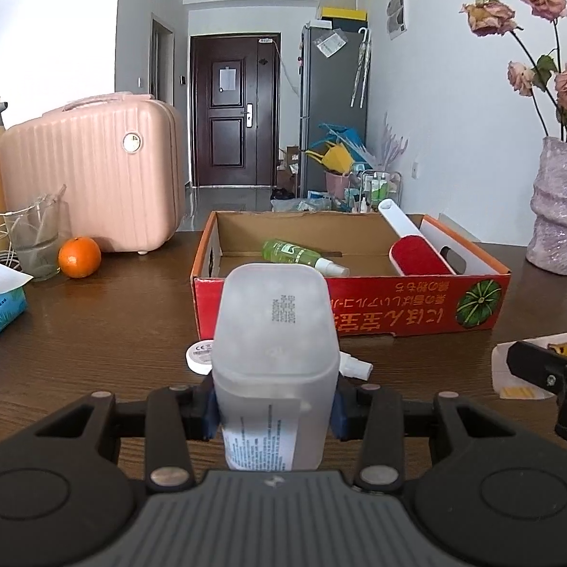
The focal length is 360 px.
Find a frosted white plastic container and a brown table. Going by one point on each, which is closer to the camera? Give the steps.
Frosted white plastic container: at (272, 348), depth ~ 11.0 cm
Brown table: at (86, 343), depth ~ 32.8 cm
Comparison: 11.0 < 32.8
Closer to the camera: frosted white plastic container
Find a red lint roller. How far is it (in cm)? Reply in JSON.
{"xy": [415, 251], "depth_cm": 41.2}
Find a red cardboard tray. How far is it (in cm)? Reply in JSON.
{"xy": [375, 307], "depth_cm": 32.7}
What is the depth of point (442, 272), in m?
0.375
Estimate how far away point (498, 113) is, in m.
0.967
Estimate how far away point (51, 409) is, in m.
0.242
